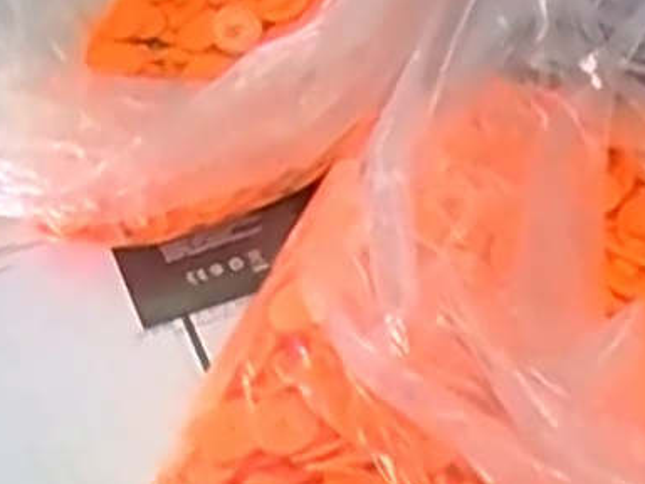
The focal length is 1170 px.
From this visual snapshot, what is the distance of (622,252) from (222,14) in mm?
198

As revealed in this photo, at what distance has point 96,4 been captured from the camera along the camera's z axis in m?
0.50

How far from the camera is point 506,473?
33.2 centimetres

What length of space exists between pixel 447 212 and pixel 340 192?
38 millimetres

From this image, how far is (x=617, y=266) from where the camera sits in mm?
425

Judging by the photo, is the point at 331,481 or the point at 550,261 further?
the point at 550,261

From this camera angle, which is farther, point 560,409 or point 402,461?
point 402,461

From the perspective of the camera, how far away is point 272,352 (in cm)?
37.5

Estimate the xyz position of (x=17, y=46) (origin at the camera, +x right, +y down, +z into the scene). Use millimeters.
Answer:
(-117, -75, 438)

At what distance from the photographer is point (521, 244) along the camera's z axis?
1.313ft

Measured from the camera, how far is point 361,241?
37.7cm

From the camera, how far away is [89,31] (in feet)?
1.57

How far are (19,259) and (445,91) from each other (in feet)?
0.56

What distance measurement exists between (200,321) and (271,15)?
0.513ft

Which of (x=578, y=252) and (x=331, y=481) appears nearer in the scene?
(x=331, y=481)

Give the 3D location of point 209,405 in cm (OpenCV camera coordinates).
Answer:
(-3.7, 5.3, 38.1)

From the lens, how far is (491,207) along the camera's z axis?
0.40 meters

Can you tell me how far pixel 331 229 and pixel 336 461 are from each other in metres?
0.08

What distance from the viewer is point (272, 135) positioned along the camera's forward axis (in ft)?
1.40

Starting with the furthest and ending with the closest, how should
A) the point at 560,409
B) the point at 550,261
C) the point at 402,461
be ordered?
the point at 550,261
the point at 402,461
the point at 560,409

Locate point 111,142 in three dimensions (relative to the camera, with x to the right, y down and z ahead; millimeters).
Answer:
(-73, -35, 403)

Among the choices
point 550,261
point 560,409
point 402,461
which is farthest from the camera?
point 550,261

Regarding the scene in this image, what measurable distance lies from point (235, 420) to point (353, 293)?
5.5 cm
